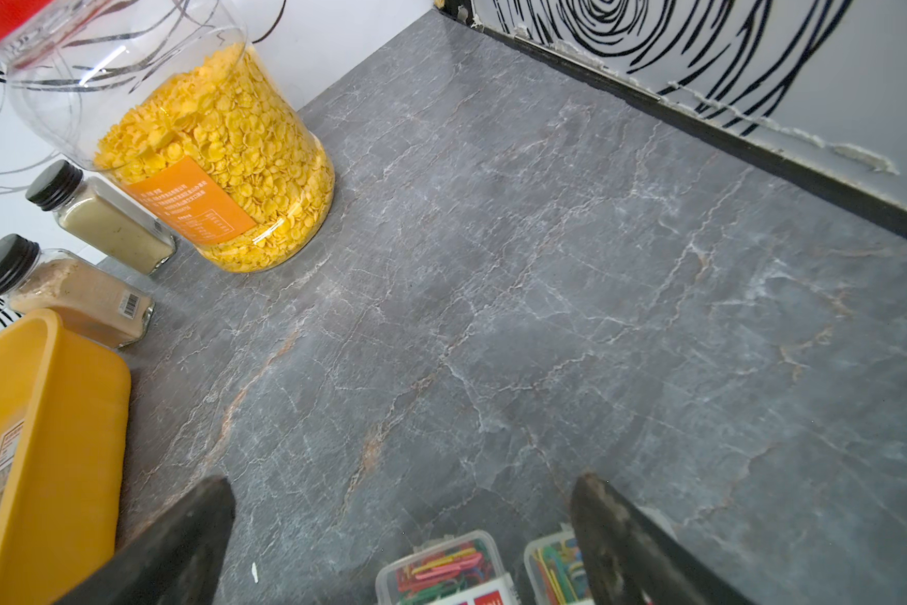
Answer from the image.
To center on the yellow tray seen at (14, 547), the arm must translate left.
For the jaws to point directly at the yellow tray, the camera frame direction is down.
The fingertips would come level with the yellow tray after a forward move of 35 millimeters.
